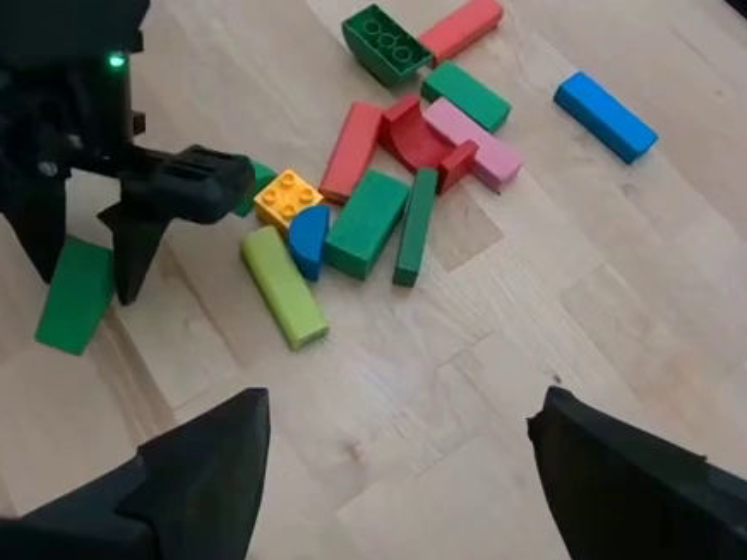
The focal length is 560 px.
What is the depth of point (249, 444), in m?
0.09
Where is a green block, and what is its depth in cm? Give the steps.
Location: (83, 285)
Edges: (61, 350), (97, 244)
Size in the image = √((97 - 61)² + (350 - 244)²) = 112 px
Real size ≈ 6.6 cm
Distance = focal length · real size / size in the image = 560 · 6.6 / 112 = 33.0 cm
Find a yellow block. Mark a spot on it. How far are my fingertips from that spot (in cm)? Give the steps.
Where the fingertips would meet: at (409, 407), depth ≈ 10.9 cm
Yellow block: at (288, 196), depth ≈ 34.8 cm
Ahead = object depth - fingertip depth = 34.8 - 10.9 = 23.9 cm
Right of the fingertips ≈ -5.2 cm
Down from the fingertips ≈ -9.2 cm
Total distance = √(ahead² + right² + down²) = √(23.9² + (-5.2)² + (-9.2)²) = 26.1 cm
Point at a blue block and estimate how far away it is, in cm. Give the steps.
Location: (619, 129)
Edges: (565, 83), (644, 151)
Size in the image = √((644 - 565)² + (151 - 83)²) = 104 px
Real size ≈ 7.4 cm
Distance = focal length · real size / size in the image = 560 · 7.4 / 104 = 39.8 cm
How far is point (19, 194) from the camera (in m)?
0.24
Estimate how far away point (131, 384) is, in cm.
32.2
